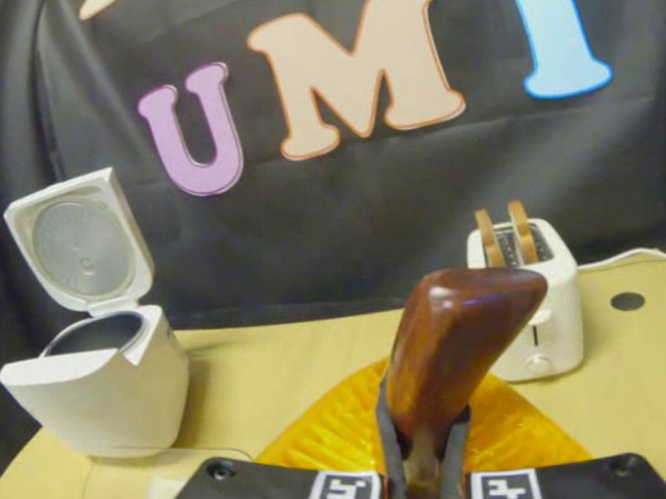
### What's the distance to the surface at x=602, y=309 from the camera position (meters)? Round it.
0.51 m

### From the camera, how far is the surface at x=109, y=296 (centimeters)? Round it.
64 cm

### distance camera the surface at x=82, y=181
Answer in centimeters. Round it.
54 cm

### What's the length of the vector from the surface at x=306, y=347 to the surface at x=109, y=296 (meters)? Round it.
0.37 m

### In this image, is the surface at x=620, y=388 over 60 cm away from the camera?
No

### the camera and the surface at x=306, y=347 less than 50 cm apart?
No

